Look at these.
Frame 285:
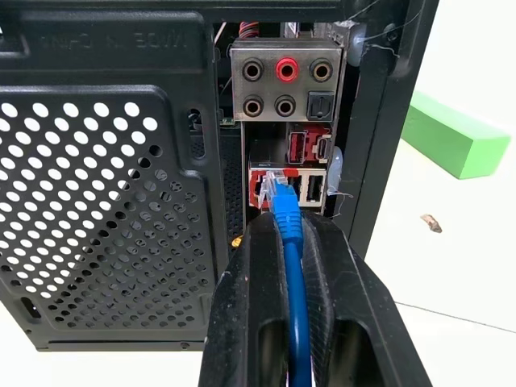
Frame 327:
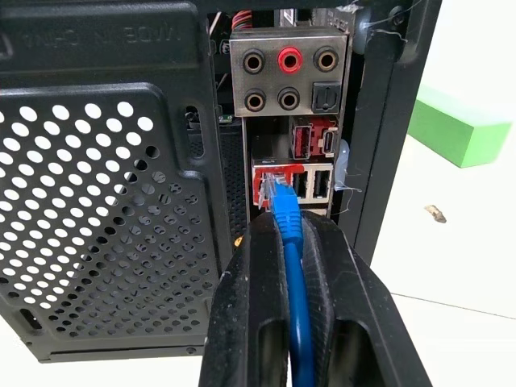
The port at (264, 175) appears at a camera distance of 121 millimetres.
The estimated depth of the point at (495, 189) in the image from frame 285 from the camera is 359 millimetres.
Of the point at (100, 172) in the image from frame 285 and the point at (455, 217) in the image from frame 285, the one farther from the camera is the point at (455, 217) in the image from frame 285.
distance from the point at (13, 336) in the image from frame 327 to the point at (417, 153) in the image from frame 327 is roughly 430 millimetres
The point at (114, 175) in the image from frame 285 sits 122 millimetres from the camera.
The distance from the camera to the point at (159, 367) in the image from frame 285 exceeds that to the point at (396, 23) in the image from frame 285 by 95 millimetres.
